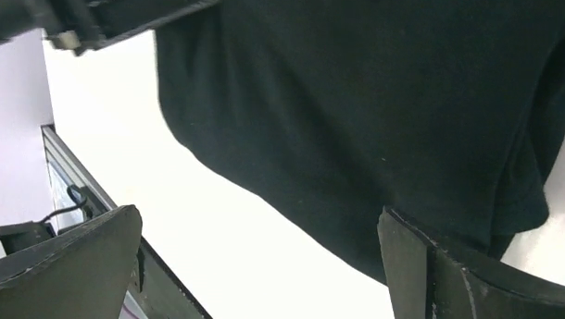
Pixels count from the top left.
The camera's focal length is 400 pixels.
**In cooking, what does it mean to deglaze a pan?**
It means adding liquid to a hot pan to loosen and dissolve the browned bits stuck to the bottom.

**closer one? the point at (351, 173) / the point at (293, 280)**
the point at (351, 173)

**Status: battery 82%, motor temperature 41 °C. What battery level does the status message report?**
82%

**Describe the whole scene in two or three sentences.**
A large piece of black cloth lies loosely folded on a bright white surface. Two gripper fingers reach in from the lower corners, and part of another dark device shows at the top left. Beyond the edge of the surface, on the left, are a dark object and a cable.

**Give me the range from the camera to the black t-shirt at (364, 88). In millimeters, please.**
roughly 192 millimetres

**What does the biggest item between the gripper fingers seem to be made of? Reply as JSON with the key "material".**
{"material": "fabric"}

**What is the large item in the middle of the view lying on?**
The black cloth is lying on a white, table-like surface.

